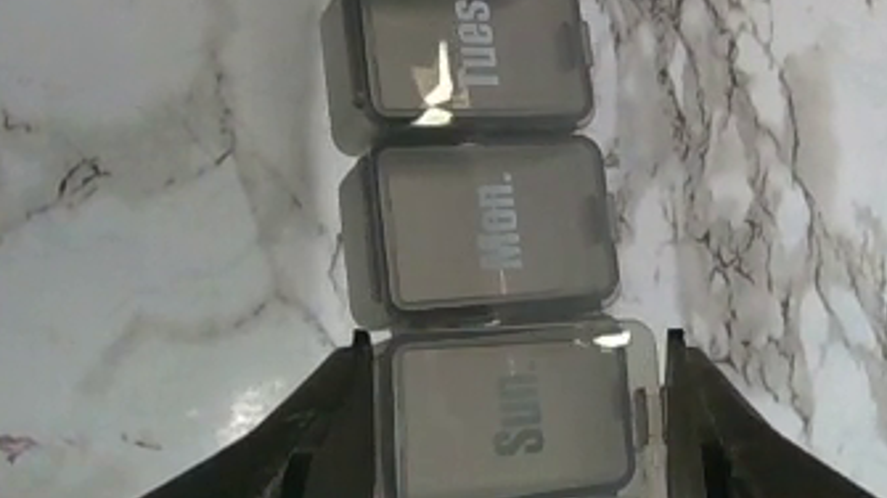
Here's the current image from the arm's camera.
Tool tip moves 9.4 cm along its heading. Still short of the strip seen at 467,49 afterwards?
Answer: No.
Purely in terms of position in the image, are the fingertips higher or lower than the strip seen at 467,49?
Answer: Lower.
